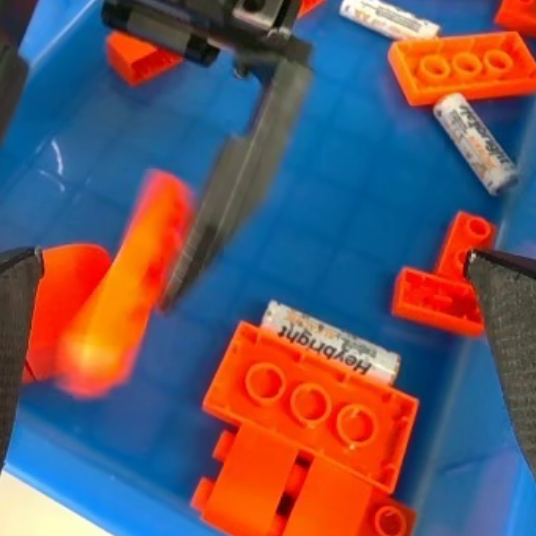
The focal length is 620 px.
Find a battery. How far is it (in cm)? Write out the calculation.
Position in the image: (456, 115)
Edge pixels: (442, 97), (507, 187)
Size in pixels = √((507 - 442)² + (187 - 97)²) = 111 px
True size ≈ 4.5 cm
Depth = focal length × true size / size in pixels = 620 × 4.5 / 111 = 25.1 cm
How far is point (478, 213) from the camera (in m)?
0.236
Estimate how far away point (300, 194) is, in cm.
23.7
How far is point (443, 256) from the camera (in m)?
0.218
